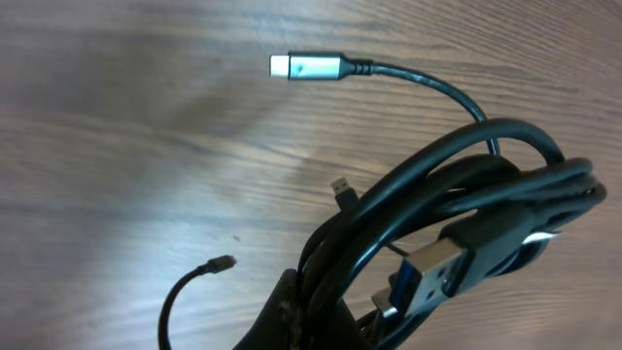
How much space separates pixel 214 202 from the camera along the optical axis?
0.28m

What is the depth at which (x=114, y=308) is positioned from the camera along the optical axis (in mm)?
290

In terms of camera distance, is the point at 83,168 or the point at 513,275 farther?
the point at 513,275

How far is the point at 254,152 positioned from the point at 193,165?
0.169 feet

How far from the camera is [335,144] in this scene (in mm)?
296

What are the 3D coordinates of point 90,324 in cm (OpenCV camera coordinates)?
(-20.4, 13.7, 28.8)

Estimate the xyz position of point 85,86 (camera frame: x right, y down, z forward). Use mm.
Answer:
(-162, -64, 222)

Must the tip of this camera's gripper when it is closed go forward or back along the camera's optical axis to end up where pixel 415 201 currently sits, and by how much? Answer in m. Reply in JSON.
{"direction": "back", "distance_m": 0.022}

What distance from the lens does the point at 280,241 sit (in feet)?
1.04

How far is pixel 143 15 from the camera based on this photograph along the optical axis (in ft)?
0.71

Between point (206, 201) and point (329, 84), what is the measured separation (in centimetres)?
15.0

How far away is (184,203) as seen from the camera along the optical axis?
0.27 meters

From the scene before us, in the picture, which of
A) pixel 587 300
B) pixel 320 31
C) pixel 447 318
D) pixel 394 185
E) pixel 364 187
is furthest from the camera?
pixel 587 300

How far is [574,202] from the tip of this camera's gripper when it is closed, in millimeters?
86

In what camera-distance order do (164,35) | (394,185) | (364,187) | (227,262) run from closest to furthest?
(394,185)
(164,35)
(227,262)
(364,187)

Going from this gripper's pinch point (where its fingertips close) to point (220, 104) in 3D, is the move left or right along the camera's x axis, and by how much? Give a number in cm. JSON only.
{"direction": "left", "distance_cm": 7.3}

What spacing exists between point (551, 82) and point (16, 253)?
1.761 ft

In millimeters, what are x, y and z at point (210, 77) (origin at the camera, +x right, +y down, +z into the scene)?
(-79, -76, 244)

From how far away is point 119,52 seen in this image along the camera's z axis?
222 mm

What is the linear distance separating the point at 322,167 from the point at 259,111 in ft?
0.26

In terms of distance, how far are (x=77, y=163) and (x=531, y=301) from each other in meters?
0.62

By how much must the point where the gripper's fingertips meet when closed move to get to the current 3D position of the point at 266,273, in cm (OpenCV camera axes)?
(-4.6, 6.8, 23.0)

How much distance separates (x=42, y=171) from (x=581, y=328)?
2.701ft

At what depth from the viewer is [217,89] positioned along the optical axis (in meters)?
0.25

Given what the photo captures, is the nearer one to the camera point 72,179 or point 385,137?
point 72,179

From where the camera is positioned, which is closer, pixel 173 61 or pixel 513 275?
pixel 173 61

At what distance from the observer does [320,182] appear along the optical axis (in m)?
0.31
